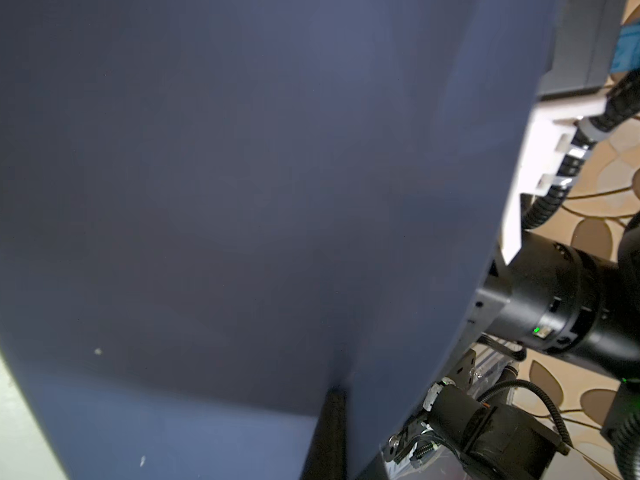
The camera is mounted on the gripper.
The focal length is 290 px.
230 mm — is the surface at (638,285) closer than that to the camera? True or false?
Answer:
True.
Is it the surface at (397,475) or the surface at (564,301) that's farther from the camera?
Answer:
The surface at (397,475).
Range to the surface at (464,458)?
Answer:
310 mm.
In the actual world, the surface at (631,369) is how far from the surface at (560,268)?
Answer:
56 mm.
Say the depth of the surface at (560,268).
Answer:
127 mm.
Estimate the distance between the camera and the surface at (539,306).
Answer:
126 mm.
